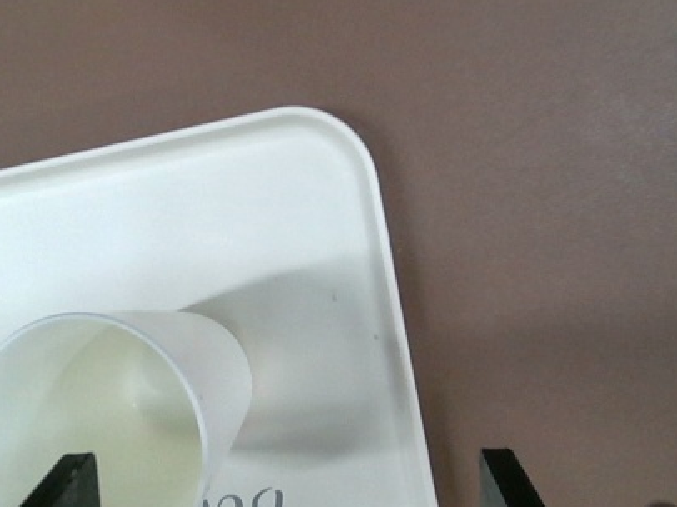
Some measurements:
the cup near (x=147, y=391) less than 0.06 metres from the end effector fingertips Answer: no
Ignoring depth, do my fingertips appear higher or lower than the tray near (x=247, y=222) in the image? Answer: lower
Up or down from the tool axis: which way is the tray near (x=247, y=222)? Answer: up
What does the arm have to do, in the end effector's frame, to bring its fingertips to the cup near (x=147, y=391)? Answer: left by 0.064 metres / down by 0.020 metres / forward by 0.102 metres
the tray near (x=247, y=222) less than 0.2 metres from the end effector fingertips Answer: yes
